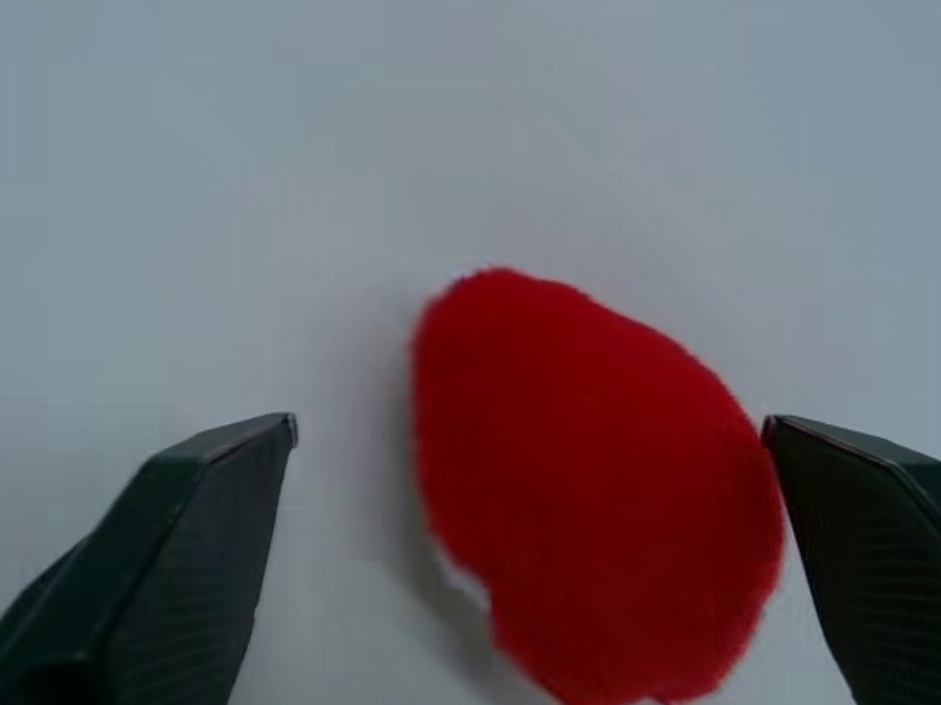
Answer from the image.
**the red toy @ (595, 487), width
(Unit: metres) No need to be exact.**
About 0.05 m

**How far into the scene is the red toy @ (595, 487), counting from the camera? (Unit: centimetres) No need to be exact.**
About 9 cm

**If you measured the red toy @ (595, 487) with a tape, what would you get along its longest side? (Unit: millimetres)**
About 76 mm

